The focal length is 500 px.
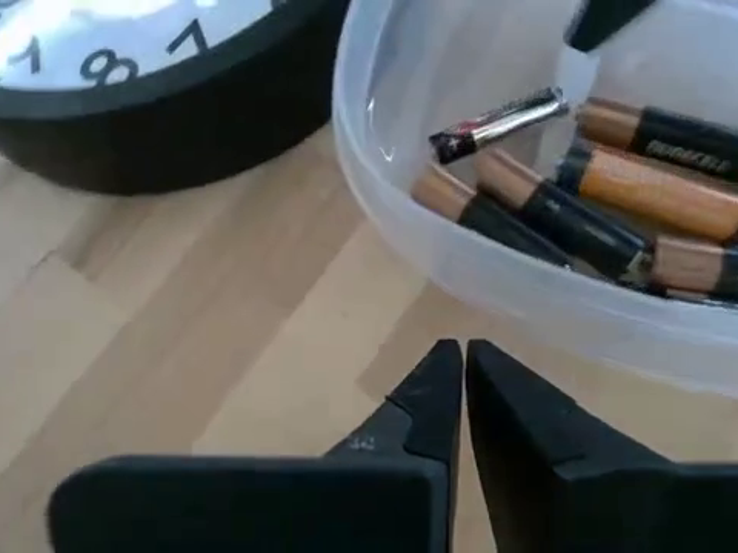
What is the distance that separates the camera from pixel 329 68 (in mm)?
159

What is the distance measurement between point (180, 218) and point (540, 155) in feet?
0.389

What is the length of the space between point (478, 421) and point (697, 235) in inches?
3.30

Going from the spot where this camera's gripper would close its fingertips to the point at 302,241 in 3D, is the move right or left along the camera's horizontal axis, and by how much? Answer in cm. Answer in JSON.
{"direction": "left", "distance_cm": 4.0}

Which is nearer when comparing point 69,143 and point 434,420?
point 434,420

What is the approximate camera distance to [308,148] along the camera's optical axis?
17.3cm

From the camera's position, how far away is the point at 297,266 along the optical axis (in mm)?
159

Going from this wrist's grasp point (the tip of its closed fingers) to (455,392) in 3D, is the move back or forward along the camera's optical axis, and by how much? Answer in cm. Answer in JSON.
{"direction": "back", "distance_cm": 2.8}

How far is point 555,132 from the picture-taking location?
0.484 feet

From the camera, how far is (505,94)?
0.525 feet

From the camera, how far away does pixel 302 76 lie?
0.508 ft

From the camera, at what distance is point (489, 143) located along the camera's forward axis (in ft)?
0.468

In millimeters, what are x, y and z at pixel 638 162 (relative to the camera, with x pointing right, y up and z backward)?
(74, 31, -131)

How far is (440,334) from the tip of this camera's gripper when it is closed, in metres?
0.035

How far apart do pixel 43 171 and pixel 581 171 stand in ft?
0.563

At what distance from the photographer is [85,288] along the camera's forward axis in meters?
0.171

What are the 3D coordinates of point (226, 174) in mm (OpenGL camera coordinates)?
(-48, 35, -172)

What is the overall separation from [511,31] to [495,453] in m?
0.149

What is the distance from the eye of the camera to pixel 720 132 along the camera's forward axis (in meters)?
0.127

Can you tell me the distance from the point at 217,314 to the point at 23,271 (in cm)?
7.4

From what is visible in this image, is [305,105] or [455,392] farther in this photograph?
[305,105]

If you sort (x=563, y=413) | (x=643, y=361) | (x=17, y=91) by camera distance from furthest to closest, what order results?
(x=17, y=91), (x=643, y=361), (x=563, y=413)

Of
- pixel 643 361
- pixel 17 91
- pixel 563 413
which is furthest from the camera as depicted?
pixel 17 91

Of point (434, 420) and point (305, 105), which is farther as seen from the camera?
point (305, 105)

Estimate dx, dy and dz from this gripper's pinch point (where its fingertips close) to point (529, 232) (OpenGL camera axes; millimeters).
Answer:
(23, 31, -17)

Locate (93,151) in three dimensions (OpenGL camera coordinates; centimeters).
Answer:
(-8.3, 3.8, -15.7)

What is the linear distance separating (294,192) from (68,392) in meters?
0.093
